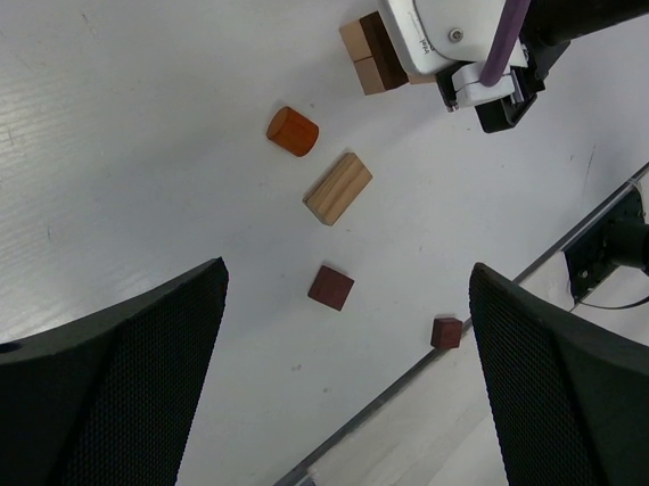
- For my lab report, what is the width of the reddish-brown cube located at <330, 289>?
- 0.033 meters
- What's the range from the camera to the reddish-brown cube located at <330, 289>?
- 0.383 meters
